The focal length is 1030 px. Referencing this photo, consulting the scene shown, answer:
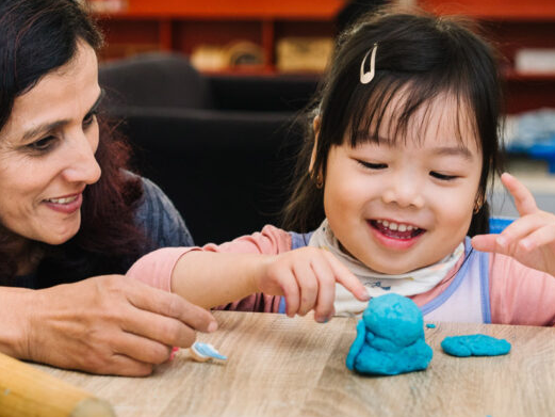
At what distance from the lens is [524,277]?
1408 mm

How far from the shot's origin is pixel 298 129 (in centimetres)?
292

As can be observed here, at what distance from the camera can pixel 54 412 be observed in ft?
2.58

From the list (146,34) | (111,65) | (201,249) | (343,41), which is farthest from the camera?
(146,34)

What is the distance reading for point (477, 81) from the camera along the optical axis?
1.38 m

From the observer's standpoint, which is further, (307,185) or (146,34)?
(146,34)

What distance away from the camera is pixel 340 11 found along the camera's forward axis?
5.58 metres

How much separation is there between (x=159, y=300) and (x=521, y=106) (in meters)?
7.69

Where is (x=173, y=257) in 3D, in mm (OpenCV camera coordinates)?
(-130, 61, 1275)

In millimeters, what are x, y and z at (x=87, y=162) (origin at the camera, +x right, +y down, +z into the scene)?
(-232, -56, 1240)

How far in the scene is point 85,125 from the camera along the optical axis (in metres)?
1.32

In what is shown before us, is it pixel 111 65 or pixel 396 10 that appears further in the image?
pixel 111 65

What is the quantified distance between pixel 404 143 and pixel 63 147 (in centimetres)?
43

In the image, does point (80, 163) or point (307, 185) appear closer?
point (80, 163)

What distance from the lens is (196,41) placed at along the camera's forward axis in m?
8.70

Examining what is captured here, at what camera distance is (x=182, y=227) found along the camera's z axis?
5.47ft

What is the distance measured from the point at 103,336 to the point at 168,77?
343 centimetres

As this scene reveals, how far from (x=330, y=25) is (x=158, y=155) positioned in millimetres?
5647

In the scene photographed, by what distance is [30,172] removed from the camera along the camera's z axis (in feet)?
3.99

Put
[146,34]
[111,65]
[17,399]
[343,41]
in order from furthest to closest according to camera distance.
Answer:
1. [146,34]
2. [111,65]
3. [343,41]
4. [17,399]

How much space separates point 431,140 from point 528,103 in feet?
24.0

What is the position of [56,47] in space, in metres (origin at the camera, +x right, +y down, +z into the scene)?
(-0.27, -0.20, 1.24)

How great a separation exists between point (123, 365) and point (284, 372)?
16 centimetres
